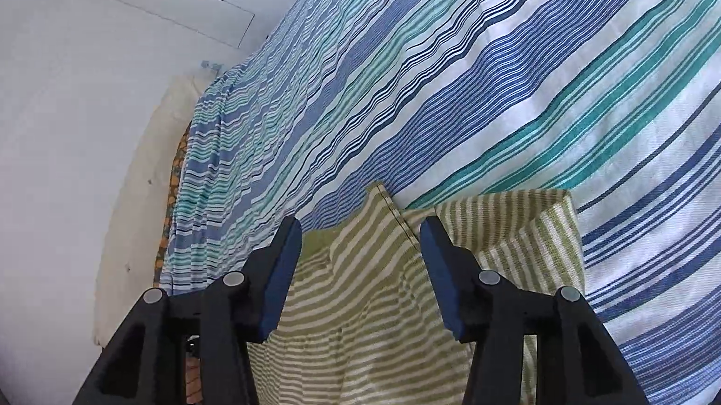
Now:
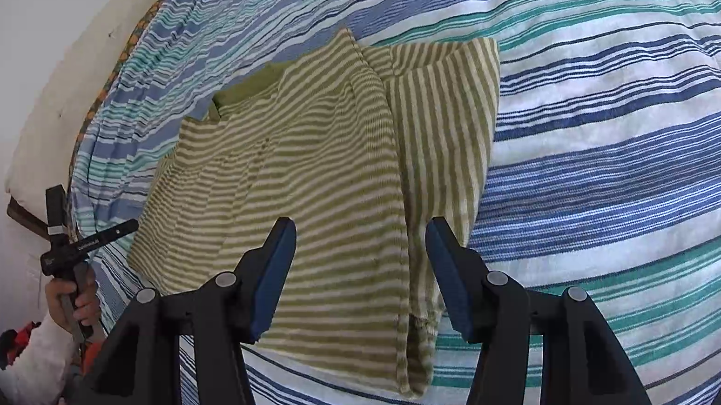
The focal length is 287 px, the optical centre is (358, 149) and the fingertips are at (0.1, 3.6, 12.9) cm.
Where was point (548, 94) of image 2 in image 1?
[641, 252]
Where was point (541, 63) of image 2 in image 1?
[628, 200]
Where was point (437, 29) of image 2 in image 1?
[484, 166]
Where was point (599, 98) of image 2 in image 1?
[701, 234]
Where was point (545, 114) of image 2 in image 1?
[639, 281]
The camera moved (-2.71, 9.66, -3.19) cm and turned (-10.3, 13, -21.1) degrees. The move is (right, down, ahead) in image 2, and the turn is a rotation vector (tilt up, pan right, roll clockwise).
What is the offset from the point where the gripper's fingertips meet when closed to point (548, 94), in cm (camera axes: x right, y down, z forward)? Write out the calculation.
Match in image 1: (641, 252)
Lens distortion: too large to triangulate
Estimated depth ≈ 13.4 cm
Right of the camera ≈ 10.7 cm
Down from the camera ≈ -3.1 cm
From the fingertips = (right, down, depth) - fingertips = (10.7, -3.1, 13.4) - (0.1, 3.6, 12.9) = (10.6, -6.7, 0.5) cm
Would closing now pinch that exact spot? no
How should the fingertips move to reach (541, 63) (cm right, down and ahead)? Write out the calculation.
Match in image 1: (628, 200)
Lens distortion: too large to triangulate
Estimated depth ≈ 14.3 cm
Right of the camera ≈ 11.1 cm
Down from the camera ≈ -5.3 cm
From the fingertips = (right, down, depth) - fingertips = (11.1, -5.3, 14.3) - (0.1, 3.6, 12.9) = (11.0, -8.9, 1.4) cm
Would closing now pinch that exact spot? no
